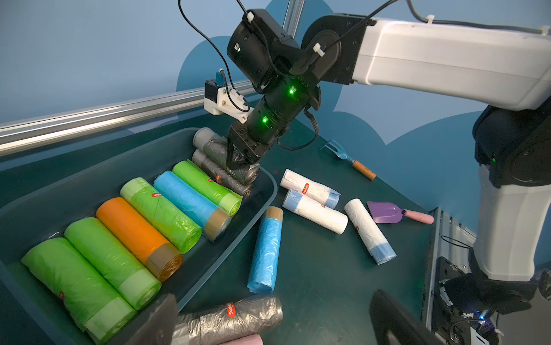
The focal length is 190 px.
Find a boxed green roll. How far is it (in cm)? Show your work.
Pixel: (176, 226)
Opposite edges: (128, 182), (195, 243)
Size in pixels = sqrt((195 - 128)^2 + (243 - 182)^2) = 91 px
Real size ≈ 14.9 cm
Depth = focal length * real size / size in pixels = 190 * 14.9 / 91 = 31.1 cm
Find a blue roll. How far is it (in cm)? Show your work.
Pixel: (263, 274)
Opposite edges: (255, 248), (278, 253)
Size in pixels = sqrt((278 - 255)^2 + (253 - 248)^2) = 24 px
Real size ≈ 4.1 cm
Depth = focal length * real size / size in pixels = 190 * 4.1 / 24 = 32.5 cm
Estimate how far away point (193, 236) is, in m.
0.31
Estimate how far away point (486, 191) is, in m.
0.28
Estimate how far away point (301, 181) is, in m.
0.46
